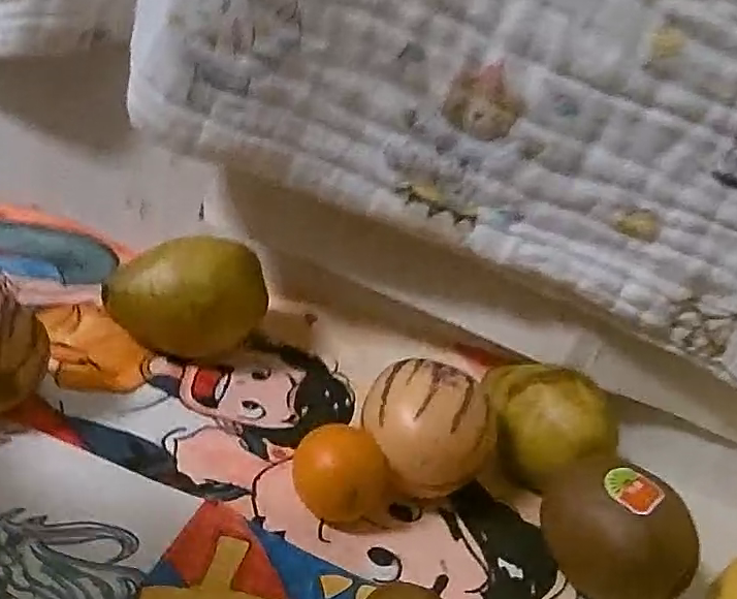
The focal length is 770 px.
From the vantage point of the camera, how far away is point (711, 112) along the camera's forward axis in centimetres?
28.7

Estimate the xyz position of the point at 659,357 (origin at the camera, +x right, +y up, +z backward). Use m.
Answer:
(0.134, -0.022, -0.337)

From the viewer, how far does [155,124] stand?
30.5 cm

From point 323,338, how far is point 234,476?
4.49 inches

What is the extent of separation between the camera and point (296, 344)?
0.377 metres

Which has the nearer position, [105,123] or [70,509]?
[70,509]

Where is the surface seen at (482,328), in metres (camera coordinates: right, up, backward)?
(0.052, -0.013, -0.354)

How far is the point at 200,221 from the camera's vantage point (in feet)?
1.320

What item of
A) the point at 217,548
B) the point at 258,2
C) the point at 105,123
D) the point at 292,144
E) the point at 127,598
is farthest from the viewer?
the point at 105,123

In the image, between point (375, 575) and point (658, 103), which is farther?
point (658, 103)

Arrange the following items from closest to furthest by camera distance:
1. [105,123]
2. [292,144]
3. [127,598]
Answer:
[127,598], [292,144], [105,123]

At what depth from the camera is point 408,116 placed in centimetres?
31.4

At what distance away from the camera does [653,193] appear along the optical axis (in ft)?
1.000

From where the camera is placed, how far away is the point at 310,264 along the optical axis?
37.7 centimetres

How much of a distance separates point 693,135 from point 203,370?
0.236m

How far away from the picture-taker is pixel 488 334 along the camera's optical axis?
1.164 ft

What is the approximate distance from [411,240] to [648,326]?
0.362 ft

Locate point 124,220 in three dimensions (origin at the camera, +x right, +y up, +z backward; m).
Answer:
(-0.133, 0.047, -0.415)

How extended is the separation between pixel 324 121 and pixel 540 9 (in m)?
0.099

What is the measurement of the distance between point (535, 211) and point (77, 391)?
20.7 cm

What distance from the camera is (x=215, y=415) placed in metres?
0.315

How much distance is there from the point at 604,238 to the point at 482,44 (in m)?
0.093

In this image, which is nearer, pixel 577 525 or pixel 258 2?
pixel 577 525
